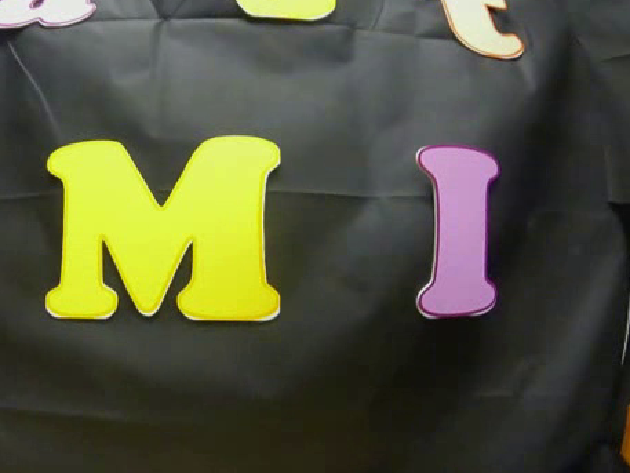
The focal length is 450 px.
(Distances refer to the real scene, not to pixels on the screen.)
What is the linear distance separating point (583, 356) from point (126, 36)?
96.3 cm

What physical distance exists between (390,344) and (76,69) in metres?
0.673

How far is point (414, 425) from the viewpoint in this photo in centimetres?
59.5

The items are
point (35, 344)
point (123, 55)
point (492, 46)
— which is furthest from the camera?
point (492, 46)

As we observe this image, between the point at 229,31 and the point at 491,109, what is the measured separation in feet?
1.510

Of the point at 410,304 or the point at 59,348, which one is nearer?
the point at 59,348

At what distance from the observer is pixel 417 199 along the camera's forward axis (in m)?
0.642

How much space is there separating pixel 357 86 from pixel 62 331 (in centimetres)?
61.1

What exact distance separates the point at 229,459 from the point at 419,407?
296mm

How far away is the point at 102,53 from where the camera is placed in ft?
1.938

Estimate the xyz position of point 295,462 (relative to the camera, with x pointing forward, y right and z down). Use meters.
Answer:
(0.545, -0.014, 0.360)

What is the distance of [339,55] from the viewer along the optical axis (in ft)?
2.242

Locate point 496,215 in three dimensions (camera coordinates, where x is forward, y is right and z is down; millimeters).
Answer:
(673, 298, -49)

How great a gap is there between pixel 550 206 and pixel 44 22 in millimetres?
929

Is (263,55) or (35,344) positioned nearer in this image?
(35,344)

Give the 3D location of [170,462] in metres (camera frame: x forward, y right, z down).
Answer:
(0.500, -0.189, 0.351)

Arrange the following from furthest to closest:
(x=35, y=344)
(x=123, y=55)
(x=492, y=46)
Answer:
(x=492, y=46) > (x=123, y=55) > (x=35, y=344)

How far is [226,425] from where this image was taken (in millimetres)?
528

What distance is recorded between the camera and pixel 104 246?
53.9 centimetres

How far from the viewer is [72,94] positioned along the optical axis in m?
0.569

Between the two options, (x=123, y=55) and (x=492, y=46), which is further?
(x=492, y=46)

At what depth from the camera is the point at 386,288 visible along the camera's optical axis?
0.607 metres

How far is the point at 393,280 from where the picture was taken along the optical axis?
0.611 metres
